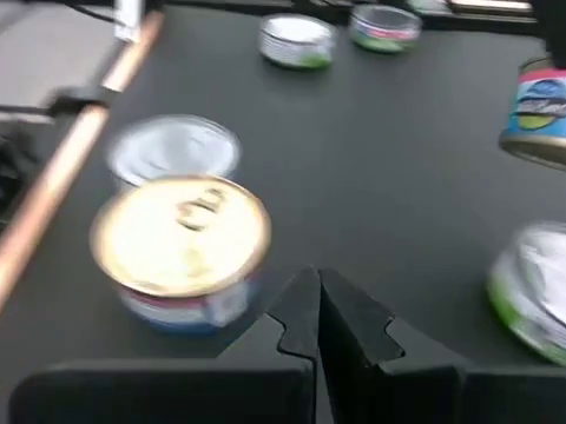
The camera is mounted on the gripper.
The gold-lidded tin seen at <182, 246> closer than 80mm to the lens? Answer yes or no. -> No.
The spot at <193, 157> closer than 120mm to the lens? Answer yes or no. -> No.
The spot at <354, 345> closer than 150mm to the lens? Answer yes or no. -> Yes.
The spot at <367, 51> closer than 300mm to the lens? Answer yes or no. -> No.
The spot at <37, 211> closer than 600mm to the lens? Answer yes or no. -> Yes.
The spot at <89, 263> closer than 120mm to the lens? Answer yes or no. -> No.
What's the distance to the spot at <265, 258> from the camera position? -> Around 246mm.
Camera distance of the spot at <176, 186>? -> Around 227mm.
